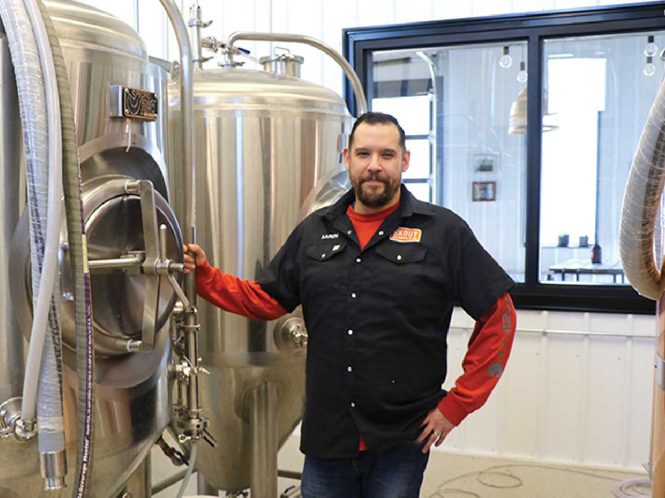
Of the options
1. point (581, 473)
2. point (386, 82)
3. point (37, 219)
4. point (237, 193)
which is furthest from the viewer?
point (386, 82)

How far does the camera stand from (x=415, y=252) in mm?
1880

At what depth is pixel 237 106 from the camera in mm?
2213

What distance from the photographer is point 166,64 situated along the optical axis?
7.66 ft

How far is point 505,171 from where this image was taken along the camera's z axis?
4100mm

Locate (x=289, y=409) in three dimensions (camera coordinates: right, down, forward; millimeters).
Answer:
(-140, 524, 2461)

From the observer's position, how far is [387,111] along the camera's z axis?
4.27 m

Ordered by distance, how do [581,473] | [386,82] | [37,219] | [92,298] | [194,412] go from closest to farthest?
[37,219], [92,298], [194,412], [581,473], [386,82]

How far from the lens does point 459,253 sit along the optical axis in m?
1.89

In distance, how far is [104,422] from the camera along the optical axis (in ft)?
4.82

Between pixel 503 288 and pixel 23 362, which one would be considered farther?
pixel 503 288

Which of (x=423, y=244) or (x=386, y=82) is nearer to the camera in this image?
(x=423, y=244)

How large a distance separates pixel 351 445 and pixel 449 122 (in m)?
2.69

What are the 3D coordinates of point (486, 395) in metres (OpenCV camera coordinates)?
(0.38, 0.36, 1.85)

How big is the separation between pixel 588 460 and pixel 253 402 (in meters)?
2.06

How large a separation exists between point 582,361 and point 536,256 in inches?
22.0

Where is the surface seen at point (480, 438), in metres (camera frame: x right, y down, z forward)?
(0.75, 0.97, 3.84)

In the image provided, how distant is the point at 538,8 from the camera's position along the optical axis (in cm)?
364

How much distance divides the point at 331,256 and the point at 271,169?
440mm

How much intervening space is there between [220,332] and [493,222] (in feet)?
7.39

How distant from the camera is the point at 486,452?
382 cm

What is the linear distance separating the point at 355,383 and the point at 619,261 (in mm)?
2583

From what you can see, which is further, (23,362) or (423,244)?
(423,244)
